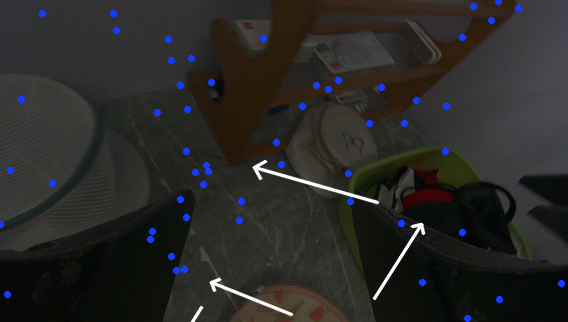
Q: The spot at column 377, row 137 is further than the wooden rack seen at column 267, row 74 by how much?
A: About 337 millimeters.
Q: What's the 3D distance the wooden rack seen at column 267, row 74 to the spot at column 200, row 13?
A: approx 203 millimeters
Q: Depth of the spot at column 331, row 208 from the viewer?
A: About 508 millimeters.
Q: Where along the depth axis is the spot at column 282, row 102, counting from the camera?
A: The depth is 363 millimeters.
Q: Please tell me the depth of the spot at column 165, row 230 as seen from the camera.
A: I'd say 116 millimeters.
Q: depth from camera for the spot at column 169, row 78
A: I'd say 501 millimeters.
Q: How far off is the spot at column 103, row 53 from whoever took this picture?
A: 395 millimeters from the camera.
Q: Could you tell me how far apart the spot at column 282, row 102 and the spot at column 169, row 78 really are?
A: Roughly 251 millimeters in a straight line.
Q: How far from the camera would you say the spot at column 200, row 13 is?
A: The depth is 435 millimeters.
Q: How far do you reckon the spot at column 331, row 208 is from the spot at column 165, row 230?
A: Looks like 417 millimeters.
